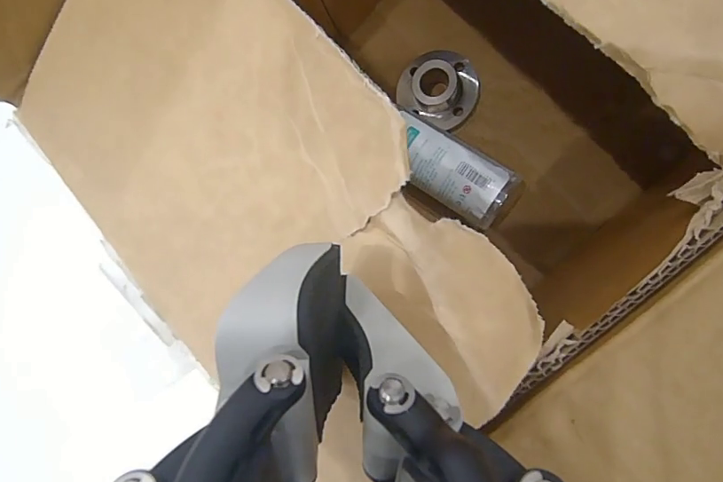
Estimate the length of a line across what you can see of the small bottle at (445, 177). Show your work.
Actual size: about 3.7 cm
Edges: (433, 198), (465, 144)
Size in pixels = sqrt((465 - 433)^2 + (198 - 144)^2) = 63 px
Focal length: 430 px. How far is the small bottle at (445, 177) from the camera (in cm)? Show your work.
Distance = focal length * actual size / size in pixels = 430 * 3.7 / 63 = 25.3 cm
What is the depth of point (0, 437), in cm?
40.5
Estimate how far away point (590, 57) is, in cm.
26.3
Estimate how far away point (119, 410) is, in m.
0.368
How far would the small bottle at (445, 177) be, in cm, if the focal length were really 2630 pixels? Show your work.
Distance = focal length * actual size / size in pixels = 2630 * 3.7 / 63 = 154.5 cm
